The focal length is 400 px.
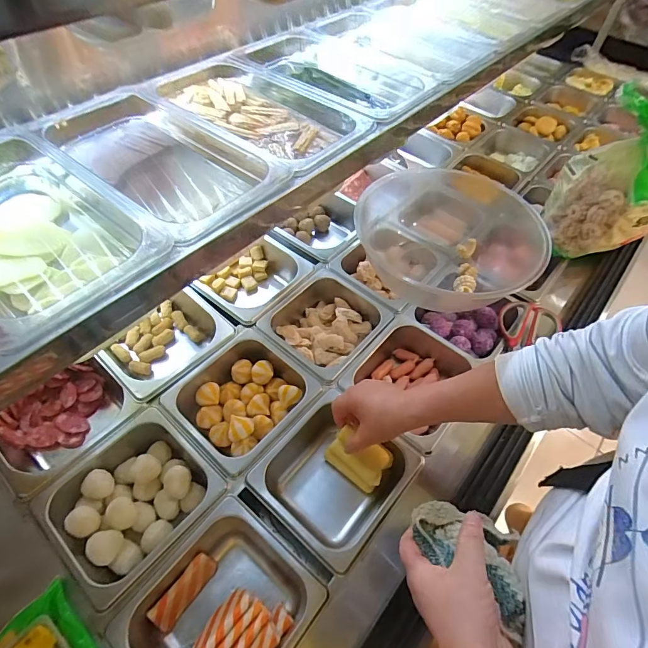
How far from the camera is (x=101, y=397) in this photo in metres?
0.596

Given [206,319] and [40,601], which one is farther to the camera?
[206,319]

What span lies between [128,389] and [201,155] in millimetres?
334

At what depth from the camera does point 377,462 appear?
0.512 metres

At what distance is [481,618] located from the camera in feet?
0.957

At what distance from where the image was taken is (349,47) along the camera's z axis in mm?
815

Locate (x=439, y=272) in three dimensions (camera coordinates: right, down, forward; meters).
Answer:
(0.203, -0.091, 0.701)

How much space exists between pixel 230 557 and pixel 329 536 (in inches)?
4.90

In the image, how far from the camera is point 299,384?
0.596 m

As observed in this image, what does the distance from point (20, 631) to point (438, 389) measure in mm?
470

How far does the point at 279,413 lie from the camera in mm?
573

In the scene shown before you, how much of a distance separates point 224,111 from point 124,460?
51.7cm

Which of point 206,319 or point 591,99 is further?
point 591,99

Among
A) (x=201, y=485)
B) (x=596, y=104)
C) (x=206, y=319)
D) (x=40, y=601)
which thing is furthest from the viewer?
(x=596, y=104)

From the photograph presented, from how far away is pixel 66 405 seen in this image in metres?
0.581

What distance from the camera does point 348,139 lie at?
0.510 meters

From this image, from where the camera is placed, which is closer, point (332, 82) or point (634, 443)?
point (634, 443)

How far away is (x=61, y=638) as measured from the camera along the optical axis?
1.254 ft

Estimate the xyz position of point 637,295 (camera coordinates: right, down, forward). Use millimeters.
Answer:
(1455, -133, 1854)

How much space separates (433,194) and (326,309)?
1.223 feet

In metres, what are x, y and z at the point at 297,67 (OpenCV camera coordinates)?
(-0.049, -0.478, 0.743)

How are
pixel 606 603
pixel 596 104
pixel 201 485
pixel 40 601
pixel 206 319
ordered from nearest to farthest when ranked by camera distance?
pixel 606 603 → pixel 40 601 → pixel 201 485 → pixel 206 319 → pixel 596 104

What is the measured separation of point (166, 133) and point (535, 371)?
1.857ft
